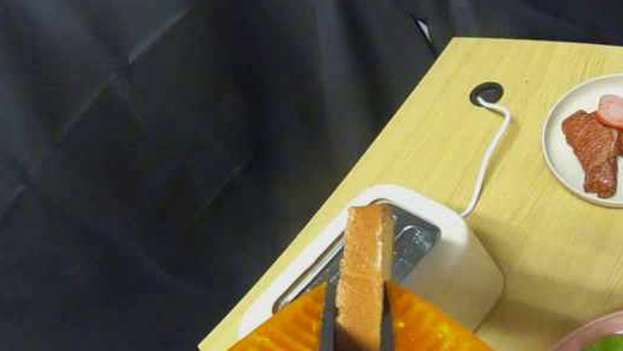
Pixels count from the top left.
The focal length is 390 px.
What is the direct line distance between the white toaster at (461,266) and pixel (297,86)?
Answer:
Roughly 866 mm in a straight line.
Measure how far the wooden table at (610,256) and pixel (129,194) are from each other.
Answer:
Around 903 mm.
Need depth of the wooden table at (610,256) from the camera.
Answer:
317 mm, roughly.
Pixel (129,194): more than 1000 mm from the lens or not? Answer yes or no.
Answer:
no
